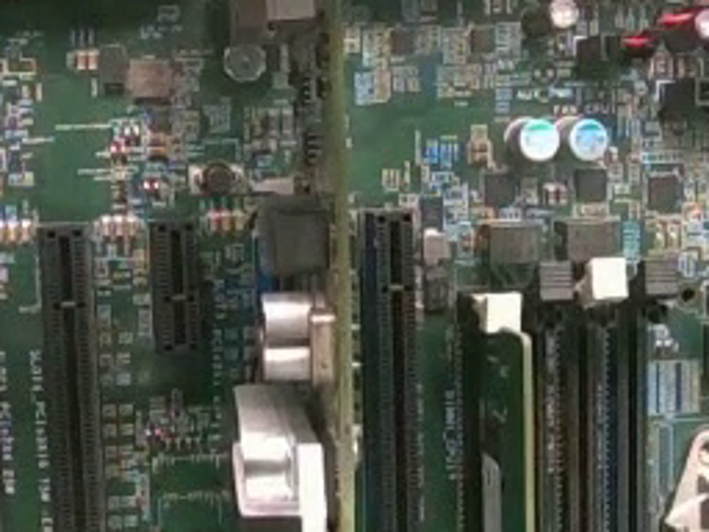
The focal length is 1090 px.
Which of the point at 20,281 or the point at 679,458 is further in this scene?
the point at 679,458

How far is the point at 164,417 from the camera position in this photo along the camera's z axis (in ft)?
0.70

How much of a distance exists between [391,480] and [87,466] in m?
0.06

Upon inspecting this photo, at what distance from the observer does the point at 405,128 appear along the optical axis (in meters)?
0.21

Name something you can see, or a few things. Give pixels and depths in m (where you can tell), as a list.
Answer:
- gpu [278, 500]
- motherboard [78, 98]: 0.203 m

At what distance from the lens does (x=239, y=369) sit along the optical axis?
21.4 cm

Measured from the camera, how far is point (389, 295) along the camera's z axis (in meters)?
0.21

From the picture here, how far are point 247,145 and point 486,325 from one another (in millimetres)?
56

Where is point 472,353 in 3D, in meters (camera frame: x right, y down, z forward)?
(0.022, 0.017, 0.214)

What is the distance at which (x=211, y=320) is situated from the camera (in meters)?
0.21

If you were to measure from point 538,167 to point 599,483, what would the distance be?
65 millimetres

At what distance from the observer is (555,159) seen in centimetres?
22.1

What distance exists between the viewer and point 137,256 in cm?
20.8

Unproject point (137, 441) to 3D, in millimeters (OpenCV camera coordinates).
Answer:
(-43, 35, 212)

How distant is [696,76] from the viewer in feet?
0.72

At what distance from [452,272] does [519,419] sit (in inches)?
1.36

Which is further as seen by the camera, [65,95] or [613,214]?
[613,214]
